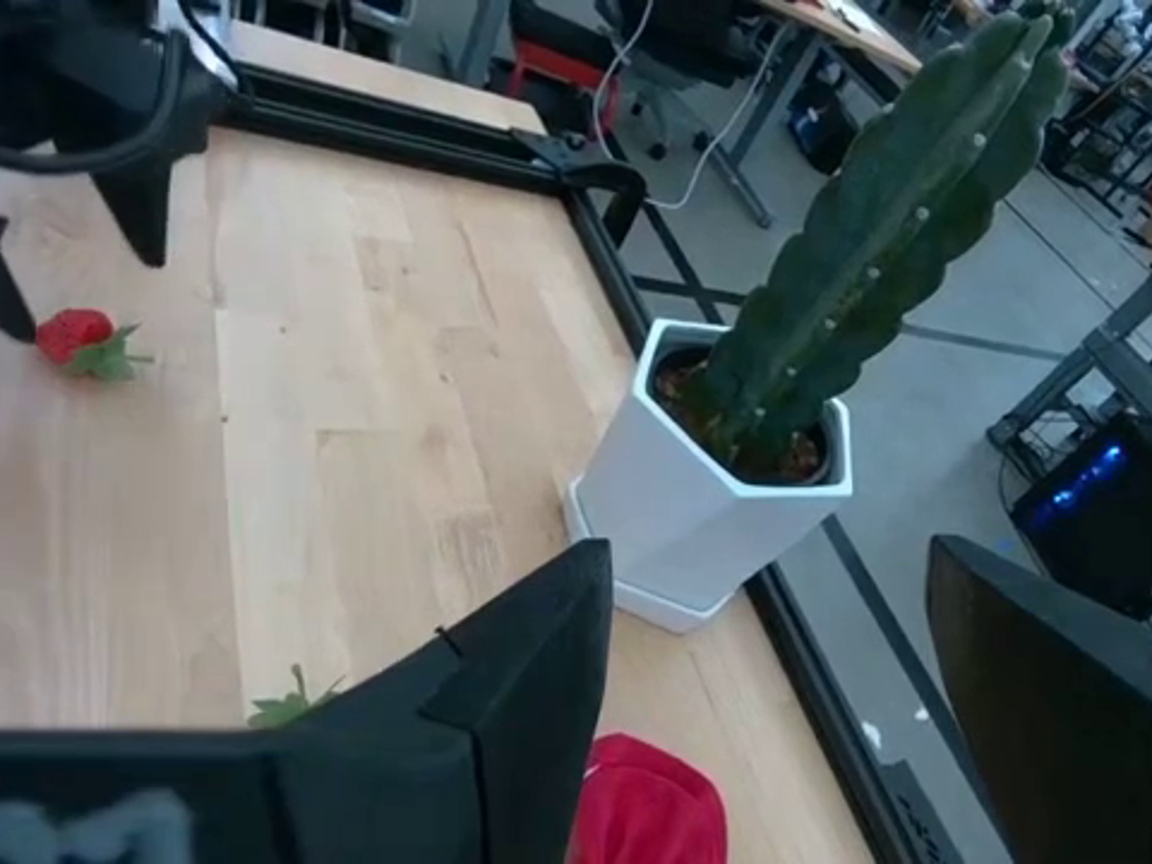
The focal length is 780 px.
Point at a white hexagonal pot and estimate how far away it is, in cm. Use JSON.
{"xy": [726, 490], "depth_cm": 37.3}
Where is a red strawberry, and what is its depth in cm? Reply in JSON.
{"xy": [75, 342], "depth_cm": 38.5}
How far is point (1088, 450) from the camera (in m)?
2.365
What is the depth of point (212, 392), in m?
0.431
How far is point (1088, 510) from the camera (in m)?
2.333
